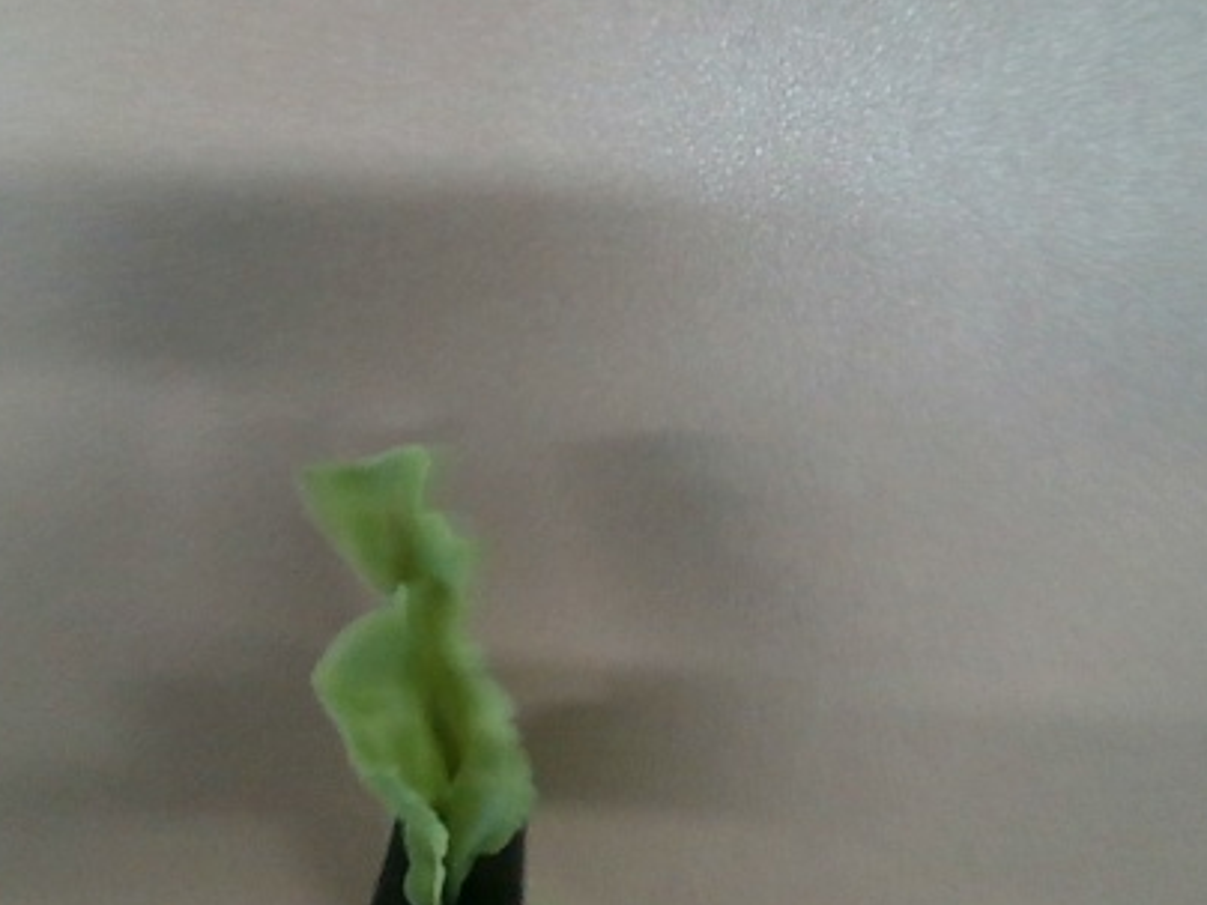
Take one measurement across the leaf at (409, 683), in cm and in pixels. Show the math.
Real span ≈ 5.6 cm
Endpoints: (350, 465), (463, 880)
Span in the image = √((463 − 350)² + (880 − 465)²) = 430 px
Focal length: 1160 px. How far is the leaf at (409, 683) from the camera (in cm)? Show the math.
Depth = focal length × real span / span in the image = 1160 × 5.6 / 430 = 15.1 cm
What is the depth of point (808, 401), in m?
0.175
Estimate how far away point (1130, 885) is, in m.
0.188
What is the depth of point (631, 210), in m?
0.171
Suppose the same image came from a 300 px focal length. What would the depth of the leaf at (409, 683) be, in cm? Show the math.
Depth = focal length × real span / span in the image = 300 × 5.6 / 430 = 3.9 cm
